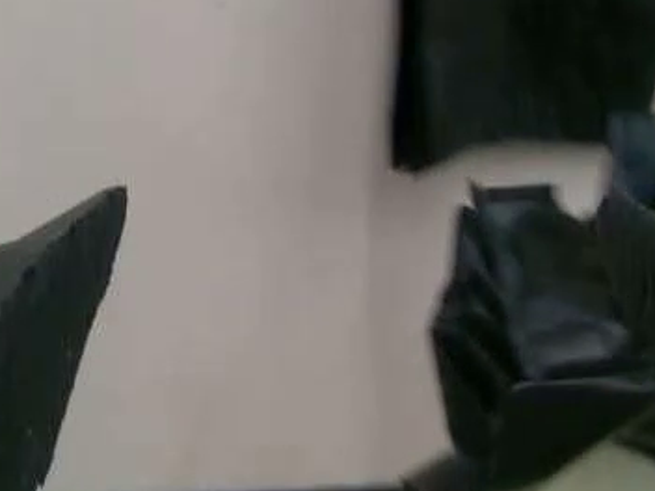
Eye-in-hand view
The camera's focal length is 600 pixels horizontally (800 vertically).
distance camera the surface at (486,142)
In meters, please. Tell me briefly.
Roughly 0.602 meters.
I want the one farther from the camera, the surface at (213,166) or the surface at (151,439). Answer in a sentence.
The surface at (151,439) is the more distant one.
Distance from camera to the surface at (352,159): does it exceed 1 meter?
No.
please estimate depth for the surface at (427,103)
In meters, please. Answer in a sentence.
It's 0.516 meters away.
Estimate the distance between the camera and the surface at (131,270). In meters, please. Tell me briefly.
0.615 meters from the camera.
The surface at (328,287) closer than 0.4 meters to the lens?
No.
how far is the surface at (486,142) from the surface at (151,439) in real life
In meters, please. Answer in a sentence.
I get 0.444 meters.
